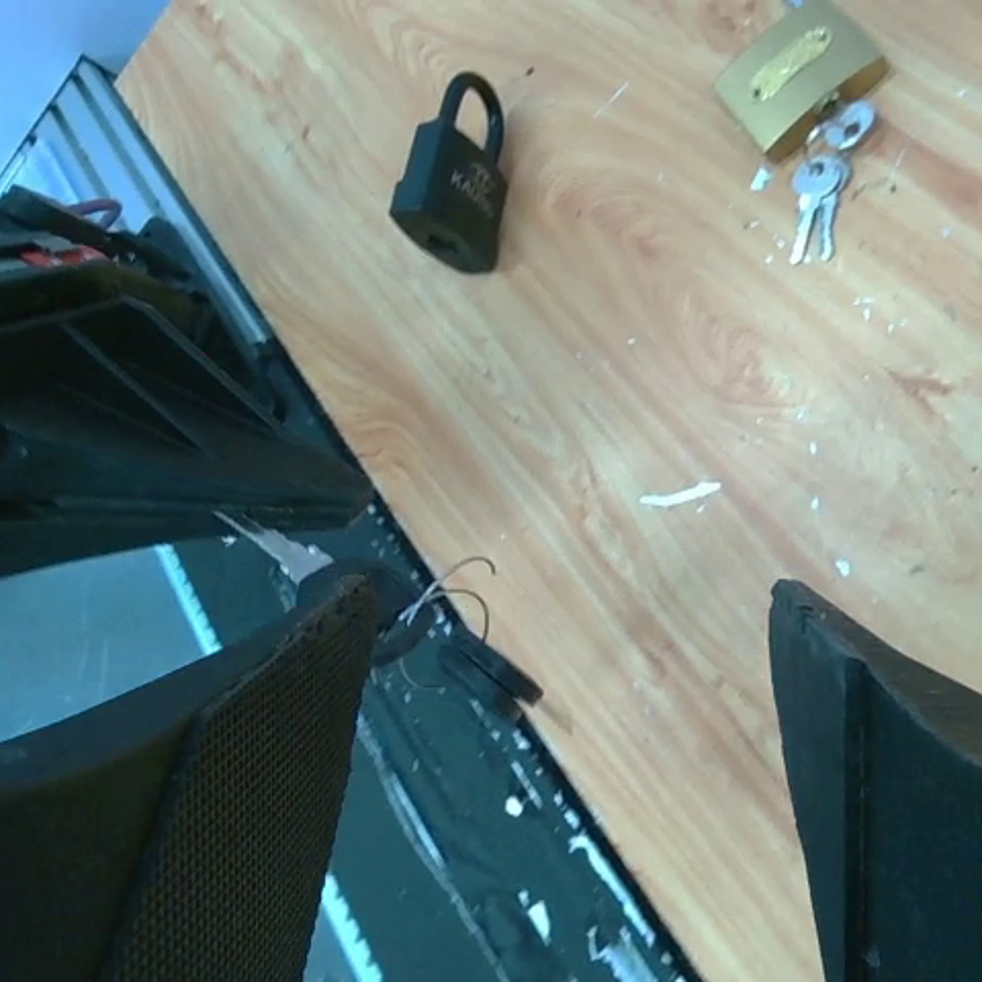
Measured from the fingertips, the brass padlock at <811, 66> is 11.2 inches away.
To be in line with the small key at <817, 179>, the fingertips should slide 3.5 inches right.
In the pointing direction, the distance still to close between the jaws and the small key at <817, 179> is 9.4 inches.
